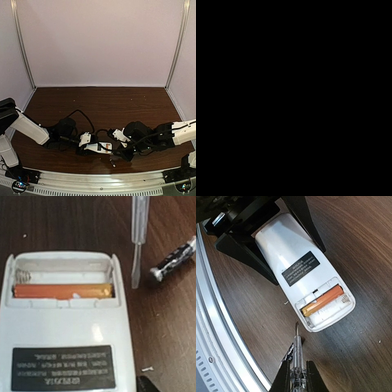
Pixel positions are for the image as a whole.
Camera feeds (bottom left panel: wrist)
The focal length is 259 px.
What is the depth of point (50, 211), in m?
0.219
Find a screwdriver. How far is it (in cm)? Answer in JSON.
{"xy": [138, 217], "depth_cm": 10.8}
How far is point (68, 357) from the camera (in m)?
0.088
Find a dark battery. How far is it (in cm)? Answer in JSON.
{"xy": [177, 257], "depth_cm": 15.4}
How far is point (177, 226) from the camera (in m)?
0.181
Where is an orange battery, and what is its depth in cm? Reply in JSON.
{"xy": [62, 291], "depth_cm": 11.2}
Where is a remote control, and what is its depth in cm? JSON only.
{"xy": [62, 348], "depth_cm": 9.1}
